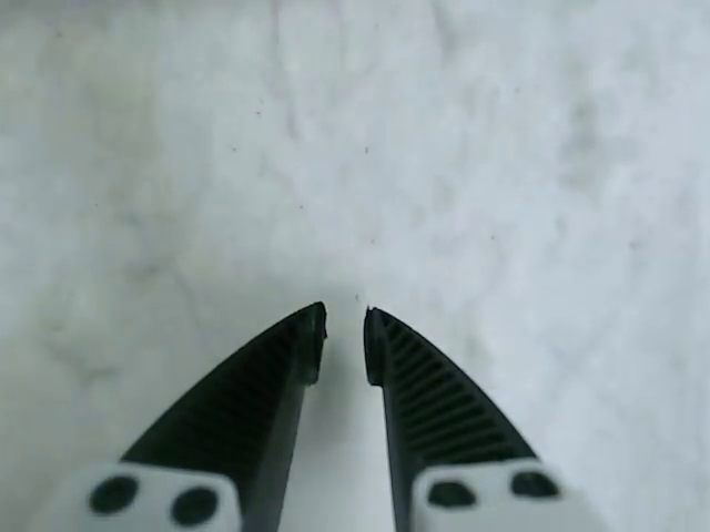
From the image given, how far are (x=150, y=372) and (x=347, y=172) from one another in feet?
0.290

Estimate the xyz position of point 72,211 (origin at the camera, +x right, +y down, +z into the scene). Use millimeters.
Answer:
(-93, -18, 159)

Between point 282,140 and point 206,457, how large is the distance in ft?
0.348

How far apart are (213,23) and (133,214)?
6.7 centimetres

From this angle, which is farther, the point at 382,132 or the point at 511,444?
the point at 382,132

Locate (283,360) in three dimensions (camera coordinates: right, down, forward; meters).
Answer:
(-0.018, 0.021, 0.110)

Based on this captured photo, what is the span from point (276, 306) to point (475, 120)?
88 mm

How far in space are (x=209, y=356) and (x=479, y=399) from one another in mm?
90

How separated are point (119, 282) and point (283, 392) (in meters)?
0.084

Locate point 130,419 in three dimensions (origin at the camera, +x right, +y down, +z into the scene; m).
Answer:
(-0.072, 0.047, 0.154)

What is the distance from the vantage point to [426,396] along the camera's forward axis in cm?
10.4

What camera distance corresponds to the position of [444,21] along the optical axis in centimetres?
16.5

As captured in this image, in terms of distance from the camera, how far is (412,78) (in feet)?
0.539

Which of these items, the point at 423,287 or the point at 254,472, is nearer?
the point at 254,472

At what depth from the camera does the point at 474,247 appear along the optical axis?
0.161 meters

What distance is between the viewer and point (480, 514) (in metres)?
0.075

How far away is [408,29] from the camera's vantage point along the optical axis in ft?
0.541

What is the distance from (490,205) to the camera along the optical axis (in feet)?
0.531

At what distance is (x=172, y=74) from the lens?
0.163 metres

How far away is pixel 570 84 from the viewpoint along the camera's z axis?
164 millimetres
